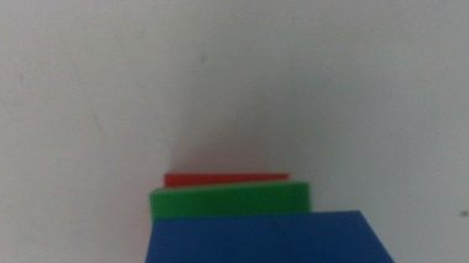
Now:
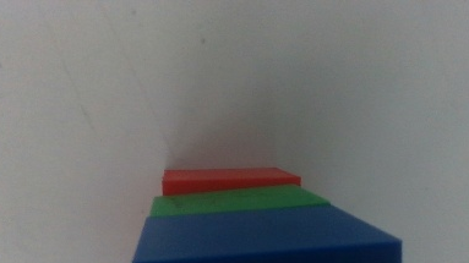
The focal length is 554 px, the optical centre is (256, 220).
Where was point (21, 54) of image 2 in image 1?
[41, 67]
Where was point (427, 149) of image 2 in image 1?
[410, 159]
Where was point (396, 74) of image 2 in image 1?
[379, 89]
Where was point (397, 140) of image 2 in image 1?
[381, 149]
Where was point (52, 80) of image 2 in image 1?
[67, 90]
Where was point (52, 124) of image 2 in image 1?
[66, 129]
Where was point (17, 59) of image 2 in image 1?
[38, 71]
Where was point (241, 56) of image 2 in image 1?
[238, 71]
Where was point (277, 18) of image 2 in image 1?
[270, 38]
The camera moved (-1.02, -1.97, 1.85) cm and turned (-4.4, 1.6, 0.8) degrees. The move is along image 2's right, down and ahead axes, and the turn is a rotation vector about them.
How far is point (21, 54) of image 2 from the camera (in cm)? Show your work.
Same point in image 1: (41, 67)
Lens distortion: small
Corrected for the turn = (41, 67) rotated by (4.4, -1.6, -0.8) degrees = (15, 21)
Disparity in y = 21 - 54 = -33 px
Pixels from centre = 21 - 220 = -199 px
Depth = (focal length · move down - pixels from centre · move ahead) / disparity = (554 · (-1.97) - (-199) · 1.85) / (-33) = (-1091.38 - (-368.15)) / (-33) = -723.23 / (-33) = 21.9 cm
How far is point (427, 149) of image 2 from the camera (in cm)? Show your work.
Same point in image 1: (410, 159)
Lens distortion: small
Corrected for the turn = (410, 159) rotated by (4.4, -1.6, -0.8) degrees = (394, 114)
Disparity in y = 114 - 149 = -35 px
Pixels from centre = 114 - 220 = -106 px
Depth = (focal length · move down - pixels from centre · move ahead) / disparity = (554 · (-1.97) - (-106) · 1.85) / (-35) = (-1091.38 - (-196.1)) / (-35) = -895.28 / (-35) = 25.6 cm
